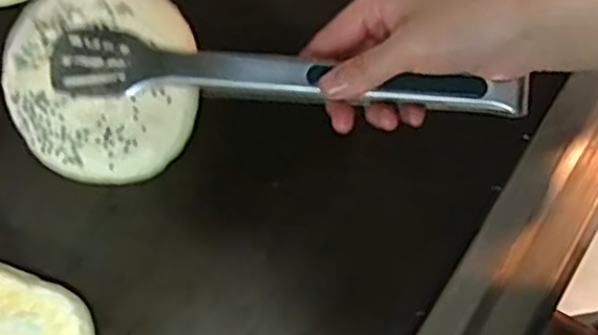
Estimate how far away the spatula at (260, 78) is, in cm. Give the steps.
Endpoints: (49, 60), (527, 84)
Actual size ≈ 27.8 cm
Apparent size = sqrt((527 - 49)^2 + (84 - 60)^2) = 479 px
Focal length ≈ 720 px
Distance from the camera = focal length * actual size / apparent size = 720 * 27.8 / 479 = 41.8 cm
